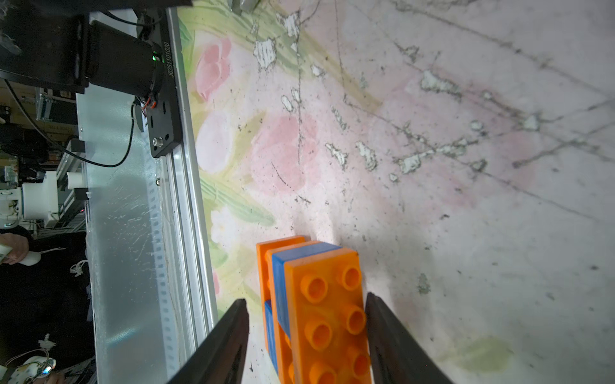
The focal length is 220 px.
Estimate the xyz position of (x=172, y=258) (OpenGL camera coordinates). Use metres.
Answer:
(-0.168, -0.084, -0.274)

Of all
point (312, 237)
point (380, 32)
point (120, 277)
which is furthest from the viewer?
point (120, 277)

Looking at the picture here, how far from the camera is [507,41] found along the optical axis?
3.49 inches

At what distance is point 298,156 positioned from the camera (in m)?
0.155

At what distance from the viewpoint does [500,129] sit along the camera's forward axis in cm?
9.1

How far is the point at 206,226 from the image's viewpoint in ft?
0.767

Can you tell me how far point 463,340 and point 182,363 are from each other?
306 mm

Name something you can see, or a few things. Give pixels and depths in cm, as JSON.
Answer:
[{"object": "aluminium rail", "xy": [190, 218], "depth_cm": 25.3}]

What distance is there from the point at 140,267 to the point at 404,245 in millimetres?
403

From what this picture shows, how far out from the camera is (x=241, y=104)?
19.2 centimetres

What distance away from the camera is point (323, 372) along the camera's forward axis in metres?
0.079

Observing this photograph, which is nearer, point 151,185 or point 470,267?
point 470,267

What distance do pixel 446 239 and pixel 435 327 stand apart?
41 mm

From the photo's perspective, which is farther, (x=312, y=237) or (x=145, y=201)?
(x=145, y=201)

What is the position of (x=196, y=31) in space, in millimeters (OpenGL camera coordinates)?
(-118, 160, -235)

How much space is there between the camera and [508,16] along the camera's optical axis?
0.088m

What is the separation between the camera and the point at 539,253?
0.085 m

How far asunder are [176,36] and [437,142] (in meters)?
0.311
